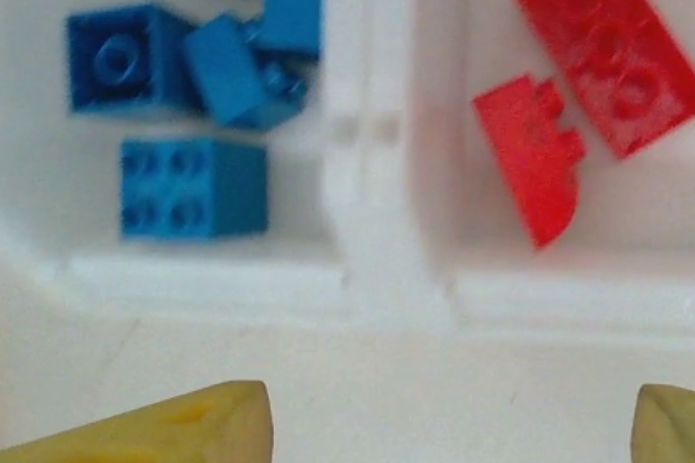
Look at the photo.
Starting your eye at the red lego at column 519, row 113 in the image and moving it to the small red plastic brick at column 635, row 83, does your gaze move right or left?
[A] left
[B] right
B
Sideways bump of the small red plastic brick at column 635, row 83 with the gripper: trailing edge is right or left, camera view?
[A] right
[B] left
B
